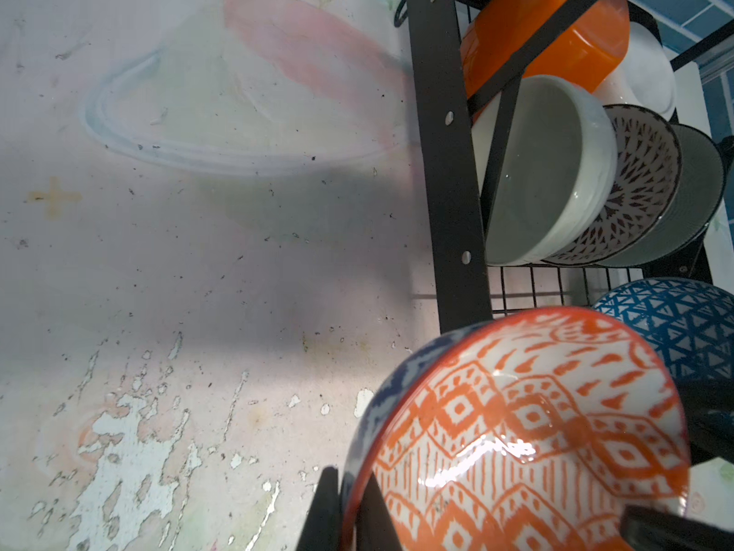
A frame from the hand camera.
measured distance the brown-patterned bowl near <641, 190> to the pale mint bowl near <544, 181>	10 centimetres
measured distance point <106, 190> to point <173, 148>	5 centimetres
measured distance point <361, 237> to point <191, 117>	14 centimetres
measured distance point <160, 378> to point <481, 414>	18 centimetres
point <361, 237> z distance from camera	25 centimetres
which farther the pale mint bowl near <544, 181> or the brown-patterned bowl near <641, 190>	the brown-patterned bowl
